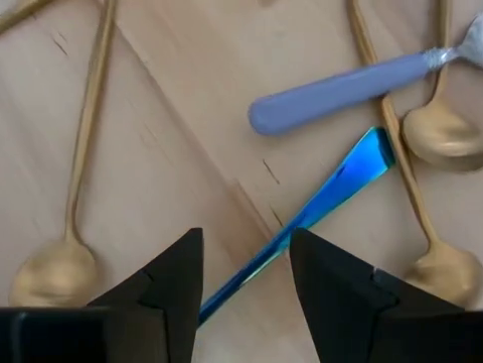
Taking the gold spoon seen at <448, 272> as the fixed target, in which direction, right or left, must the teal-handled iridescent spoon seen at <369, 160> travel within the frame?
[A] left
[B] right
B
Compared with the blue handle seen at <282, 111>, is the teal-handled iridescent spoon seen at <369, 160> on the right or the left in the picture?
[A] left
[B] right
B
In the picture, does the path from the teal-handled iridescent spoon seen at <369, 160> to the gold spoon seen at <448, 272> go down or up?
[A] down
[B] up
A
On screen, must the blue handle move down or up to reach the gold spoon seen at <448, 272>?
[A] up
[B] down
B
